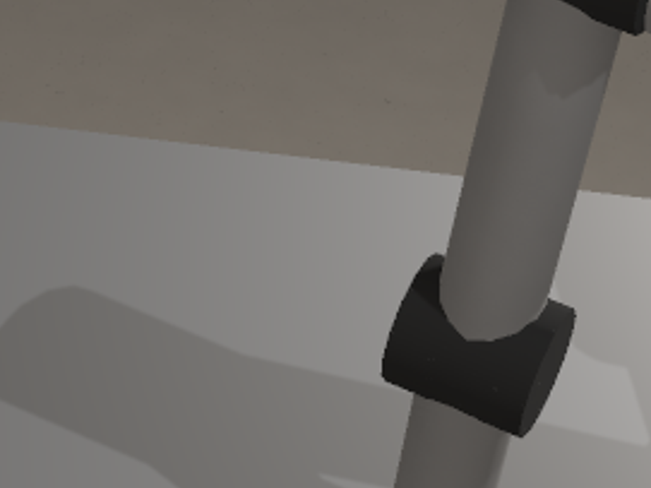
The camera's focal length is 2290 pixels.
I wonder if the point at (289,6) is further away from the camera than the point at (395,342). (yes/no)
Answer:
Yes.
Measure the straight-line distance from the point at (577,3) to the point at (481,1).
Answer:
Approx. 78.9 in.
Figure out whether the point at (608,104) or the point at (130,323) is nearer the camera.
Answer:
The point at (130,323).
